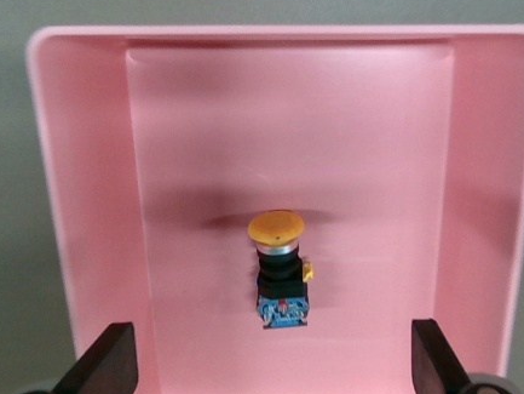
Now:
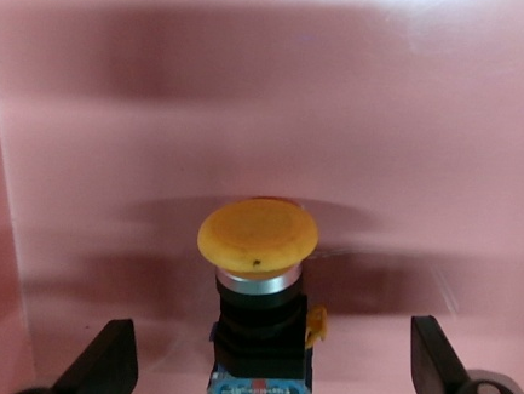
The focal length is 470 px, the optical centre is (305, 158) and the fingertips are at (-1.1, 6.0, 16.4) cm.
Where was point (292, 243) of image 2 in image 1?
[292, 228]
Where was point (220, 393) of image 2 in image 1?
[263, 309]
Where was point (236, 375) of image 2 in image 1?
[270, 298]
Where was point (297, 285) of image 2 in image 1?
[296, 249]
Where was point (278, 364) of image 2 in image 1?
[291, 289]
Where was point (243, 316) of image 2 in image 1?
[271, 267]
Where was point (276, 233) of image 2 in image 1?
[284, 225]
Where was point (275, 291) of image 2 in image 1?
[286, 252]
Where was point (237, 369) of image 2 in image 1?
[270, 294]
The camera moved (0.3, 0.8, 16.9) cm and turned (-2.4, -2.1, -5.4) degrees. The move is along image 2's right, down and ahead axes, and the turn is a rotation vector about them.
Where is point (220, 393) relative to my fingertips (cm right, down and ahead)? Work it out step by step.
In image 1: (263, 309)
Lens distortion: small
Without the rotation = (263, 309) rotated by (2.4, 2.1, 5.4) degrees = (268, 283)
Shift in y = 283 - 393 = -110 px
Pixels from centre = 283 - 158 = 125 px
Depth = (focal length · move down - pixels from centre · move ahead) / shift = (470 · 0.8 - 125 · 16.9) / (-110) = (376 - 2112.5) / (-110) = -1736.5 / (-110) = 15.8 cm
Right of the camera = (x - centre x) · depth / focal length = (220 - 305) · 15.8 / 470 = -2.9 cm
Down from the camera = (y - centre y) · depth / focal length = (393 - 158) · 15.8 / 470 = 7.9 cm
Offset = (right, down, depth) - fingertips = (-2.9, 7.9, 15.8) - (-1.1, 6.0, 16.4) = (-1.8, 1.9, -0.6) cm
Between the fingers? no
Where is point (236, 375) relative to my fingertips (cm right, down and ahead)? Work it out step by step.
In image 1: (270, 298)
Lens distortion: small
Without the rotation = (270, 298) rotated by (2.4, 2.1, 5.4) degrees = (276, 273)
Shift in y = 273 - 375 = -102 px
Pixels from centre = 273 - 158 = 115 px
Depth = (focal length · move down - pixels from centre · move ahead) / shift = (470 · 0.8 - 115 · 16.9) / (-102) = (376 - 1943.5) / (-102) = -1567.5 / (-102) = 15.4 cm
Right of the camera = (x - centre x) · depth / focal length = (236 - 305) · 15.4 / 470 = -2.3 cm
Down from the camera = (y - centre y) · depth / focal length = (375 - 158) · 15.4 / 470 = 7.1 cm
Offset = (right, down, depth) - fingertips = (-2.3, 7.1, 15.4) - (-1.1, 6.0, 16.4) = (-1.2, 1.1, -1.0) cm
Between the fingers? yes
